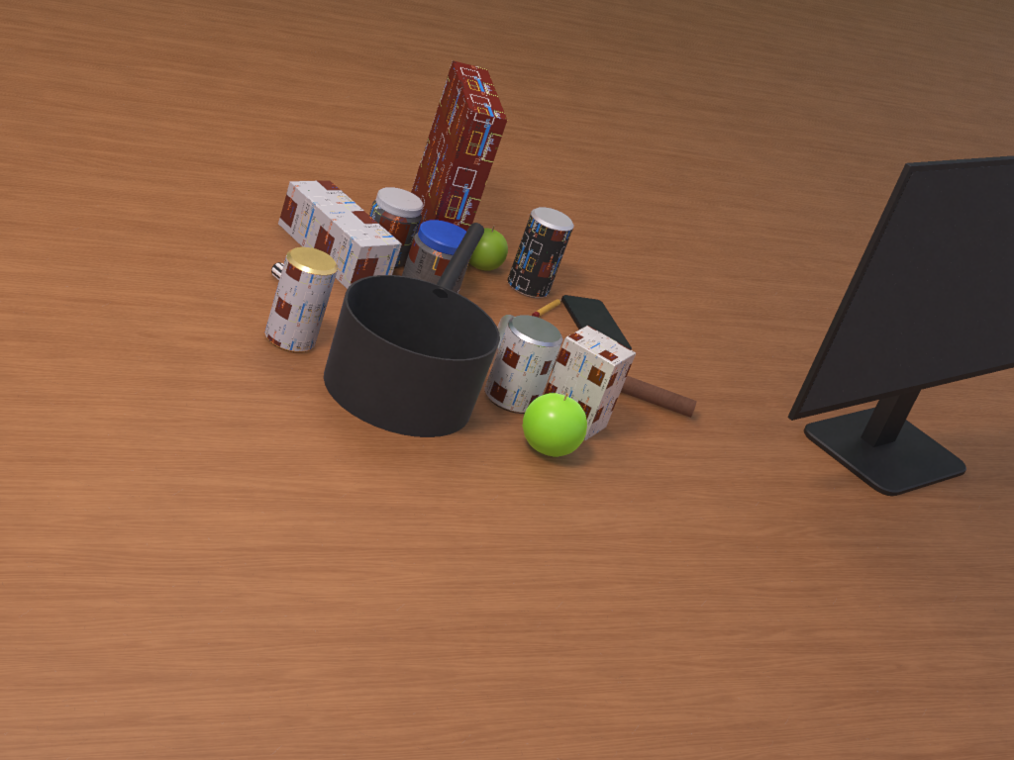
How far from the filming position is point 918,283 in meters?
2.197

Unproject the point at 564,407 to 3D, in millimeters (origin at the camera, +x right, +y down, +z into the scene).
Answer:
(72, 34, 2102)

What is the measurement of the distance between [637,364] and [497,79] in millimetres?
1055

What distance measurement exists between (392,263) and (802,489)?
2.117 feet

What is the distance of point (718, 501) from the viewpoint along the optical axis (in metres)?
2.172

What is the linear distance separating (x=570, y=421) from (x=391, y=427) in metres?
0.222

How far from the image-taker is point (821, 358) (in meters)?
2.138

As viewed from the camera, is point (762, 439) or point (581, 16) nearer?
point (762, 439)

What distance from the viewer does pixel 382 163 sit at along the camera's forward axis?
2.768 meters

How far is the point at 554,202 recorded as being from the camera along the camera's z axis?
9.372 ft

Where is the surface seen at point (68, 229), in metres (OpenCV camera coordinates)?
(-0.581, -0.200, 2.250)

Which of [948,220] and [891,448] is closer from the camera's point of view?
[948,220]

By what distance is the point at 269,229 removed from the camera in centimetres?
243.6

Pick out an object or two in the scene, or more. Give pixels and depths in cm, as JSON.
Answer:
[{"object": "box", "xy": [338, 231], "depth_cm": 235.2}]

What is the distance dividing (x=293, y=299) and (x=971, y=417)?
1.133 meters

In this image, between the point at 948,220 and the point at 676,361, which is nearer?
the point at 948,220

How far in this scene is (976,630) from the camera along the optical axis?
2098 mm

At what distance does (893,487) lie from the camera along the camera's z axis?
91.90 inches
